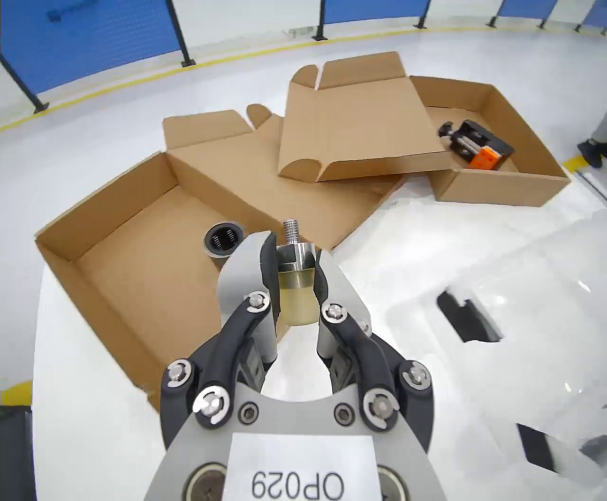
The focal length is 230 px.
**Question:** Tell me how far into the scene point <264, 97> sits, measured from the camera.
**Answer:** 1.73 meters.

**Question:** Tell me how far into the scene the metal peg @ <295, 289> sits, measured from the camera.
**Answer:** 0.14 meters.

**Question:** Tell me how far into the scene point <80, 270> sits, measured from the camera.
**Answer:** 0.31 meters.

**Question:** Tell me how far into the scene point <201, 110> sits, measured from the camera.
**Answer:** 1.64 meters.

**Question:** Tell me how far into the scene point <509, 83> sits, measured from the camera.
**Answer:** 1.91 meters.

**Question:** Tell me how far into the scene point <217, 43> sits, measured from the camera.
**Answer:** 2.01 meters.

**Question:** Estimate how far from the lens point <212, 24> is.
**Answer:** 1.87 meters.

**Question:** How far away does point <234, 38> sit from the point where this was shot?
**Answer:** 2.03 meters.

